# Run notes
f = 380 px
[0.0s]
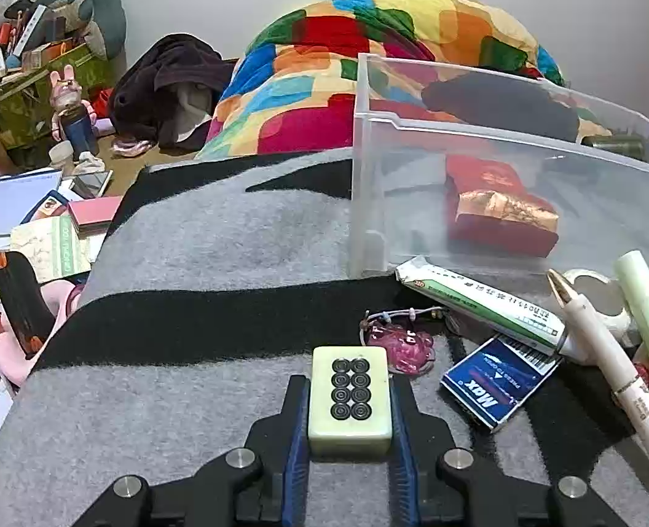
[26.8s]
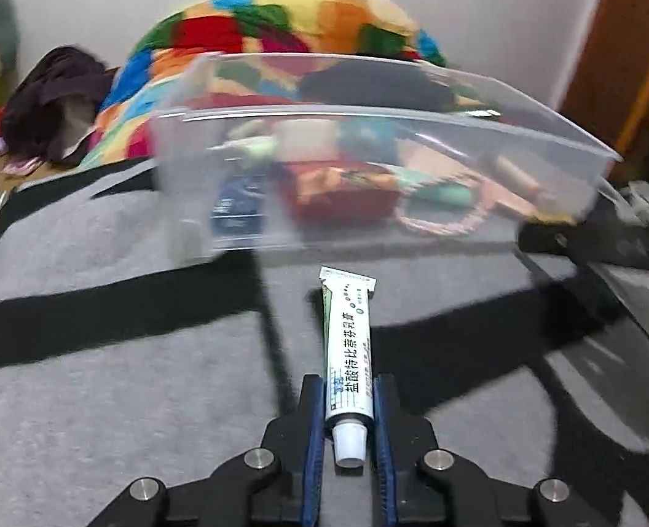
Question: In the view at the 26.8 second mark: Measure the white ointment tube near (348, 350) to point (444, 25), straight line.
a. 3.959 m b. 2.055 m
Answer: b

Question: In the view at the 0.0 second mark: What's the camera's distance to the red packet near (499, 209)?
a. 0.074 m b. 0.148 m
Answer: b

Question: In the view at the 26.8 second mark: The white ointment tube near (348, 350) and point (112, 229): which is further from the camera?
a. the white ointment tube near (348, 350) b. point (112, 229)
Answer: b

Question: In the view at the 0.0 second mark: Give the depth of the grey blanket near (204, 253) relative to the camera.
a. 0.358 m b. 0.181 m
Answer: b

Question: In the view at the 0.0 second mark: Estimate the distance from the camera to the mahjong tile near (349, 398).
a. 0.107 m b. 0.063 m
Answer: a

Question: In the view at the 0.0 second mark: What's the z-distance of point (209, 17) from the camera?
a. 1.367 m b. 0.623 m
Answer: a

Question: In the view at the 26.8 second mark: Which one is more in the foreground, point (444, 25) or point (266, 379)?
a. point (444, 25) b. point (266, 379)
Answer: b

